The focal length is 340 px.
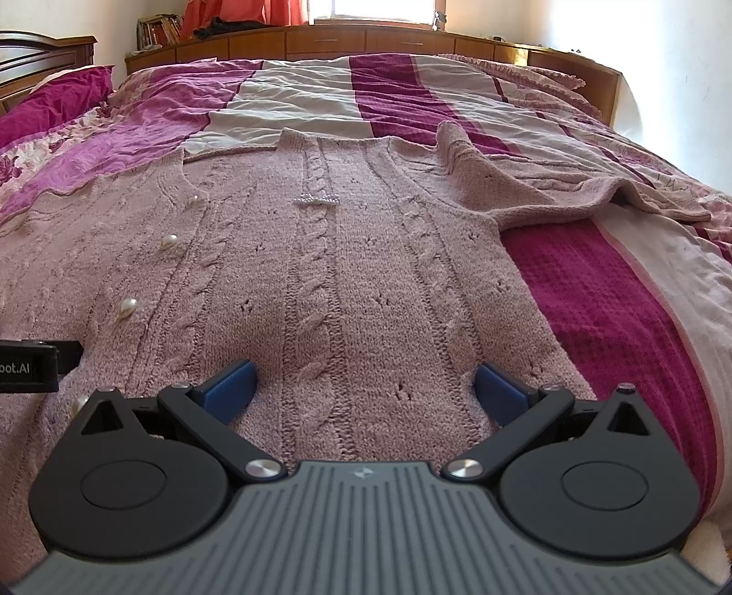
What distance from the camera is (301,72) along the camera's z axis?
81.8cm

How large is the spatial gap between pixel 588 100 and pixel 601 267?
227.6 centimetres

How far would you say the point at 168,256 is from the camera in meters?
0.20

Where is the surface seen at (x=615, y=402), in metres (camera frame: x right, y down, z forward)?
(0.065, 0.030, 0.068)

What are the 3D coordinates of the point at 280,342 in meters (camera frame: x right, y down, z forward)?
(-0.038, 0.025, 0.150)

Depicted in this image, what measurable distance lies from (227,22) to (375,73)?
1780 mm

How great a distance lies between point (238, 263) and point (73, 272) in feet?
0.48

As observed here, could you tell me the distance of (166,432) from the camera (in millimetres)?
74

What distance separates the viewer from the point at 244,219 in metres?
0.24

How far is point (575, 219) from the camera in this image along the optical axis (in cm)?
25.3

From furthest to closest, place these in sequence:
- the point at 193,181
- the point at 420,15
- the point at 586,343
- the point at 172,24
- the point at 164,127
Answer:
the point at 420,15 → the point at 172,24 → the point at 164,127 → the point at 193,181 → the point at 586,343

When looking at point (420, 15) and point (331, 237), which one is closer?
point (331, 237)

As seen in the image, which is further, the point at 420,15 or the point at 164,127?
the point at 420,15

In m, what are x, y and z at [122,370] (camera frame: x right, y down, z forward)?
(-0.113, 0.039, 0.127)

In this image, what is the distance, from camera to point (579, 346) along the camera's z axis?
5.95 inches

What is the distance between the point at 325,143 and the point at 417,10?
2775 mm

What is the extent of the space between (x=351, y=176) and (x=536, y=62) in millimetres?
2284

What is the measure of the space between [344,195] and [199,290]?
14.5 cm

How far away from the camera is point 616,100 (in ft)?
4.88

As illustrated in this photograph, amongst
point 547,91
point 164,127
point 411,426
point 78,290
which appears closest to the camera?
point 411,426

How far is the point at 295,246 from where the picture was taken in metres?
0.21

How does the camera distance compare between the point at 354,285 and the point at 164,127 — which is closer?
the point at 354,285

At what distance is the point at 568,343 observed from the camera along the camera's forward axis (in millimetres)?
153
